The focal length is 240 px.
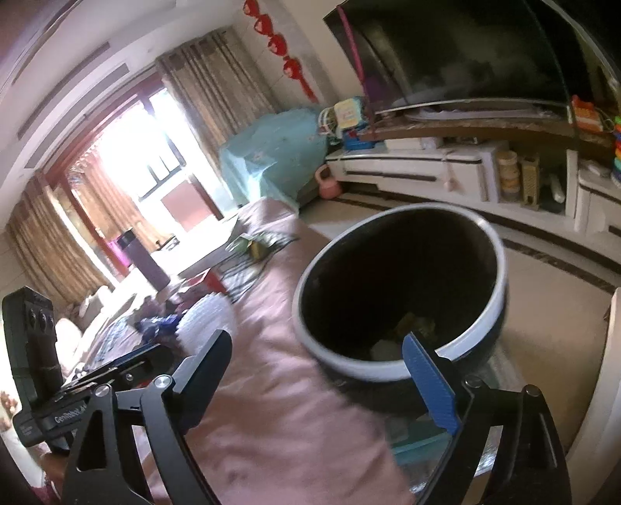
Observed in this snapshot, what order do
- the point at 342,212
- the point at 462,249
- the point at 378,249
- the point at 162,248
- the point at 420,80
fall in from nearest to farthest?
the point at 462,249 → the point at 378,249 → the point at 420,80 → the point at 342,212 → the point at 162,248

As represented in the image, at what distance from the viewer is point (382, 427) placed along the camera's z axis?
0.467ft

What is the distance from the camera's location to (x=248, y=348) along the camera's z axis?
0.252 m

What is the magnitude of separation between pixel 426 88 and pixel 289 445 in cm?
131.3

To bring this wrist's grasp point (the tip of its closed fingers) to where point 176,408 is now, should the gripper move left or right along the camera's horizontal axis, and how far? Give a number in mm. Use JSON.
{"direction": "left", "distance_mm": 48}

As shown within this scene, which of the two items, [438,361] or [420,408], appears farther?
[420,408]

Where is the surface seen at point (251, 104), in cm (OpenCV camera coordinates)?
(-69.1, -176.8, 210.1)

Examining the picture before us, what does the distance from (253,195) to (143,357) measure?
1.859 m

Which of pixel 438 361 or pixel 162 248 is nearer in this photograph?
pixel 438 361

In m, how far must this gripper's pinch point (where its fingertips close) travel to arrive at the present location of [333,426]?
0.083

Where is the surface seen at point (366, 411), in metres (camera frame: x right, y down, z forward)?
(0.038, 0.108, 0.152)

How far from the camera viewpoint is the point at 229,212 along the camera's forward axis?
8.426ft

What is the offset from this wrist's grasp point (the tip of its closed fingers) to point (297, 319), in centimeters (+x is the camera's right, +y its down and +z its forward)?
(-1.7, 1.1, 8.4)

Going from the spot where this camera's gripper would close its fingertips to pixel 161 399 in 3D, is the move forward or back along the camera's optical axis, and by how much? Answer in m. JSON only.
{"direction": "back", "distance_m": 0.072}

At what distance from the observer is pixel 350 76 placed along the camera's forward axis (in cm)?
125.6

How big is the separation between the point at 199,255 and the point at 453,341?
52.4 centimetres

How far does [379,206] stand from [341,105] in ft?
2.346

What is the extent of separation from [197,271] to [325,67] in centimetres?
177.1

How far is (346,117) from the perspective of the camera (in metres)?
1.298

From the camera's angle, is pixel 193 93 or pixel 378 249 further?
pixel 193 93

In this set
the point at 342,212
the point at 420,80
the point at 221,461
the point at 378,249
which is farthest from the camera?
the point at 342,212

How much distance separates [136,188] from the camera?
294.7 centimetres

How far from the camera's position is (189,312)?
0.862 ft

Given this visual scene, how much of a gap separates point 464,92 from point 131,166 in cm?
417.1

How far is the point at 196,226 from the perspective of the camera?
350.0 centimetres

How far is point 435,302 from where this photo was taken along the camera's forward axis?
0.910ft

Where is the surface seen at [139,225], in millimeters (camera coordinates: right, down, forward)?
(-2848, -674, 3060)
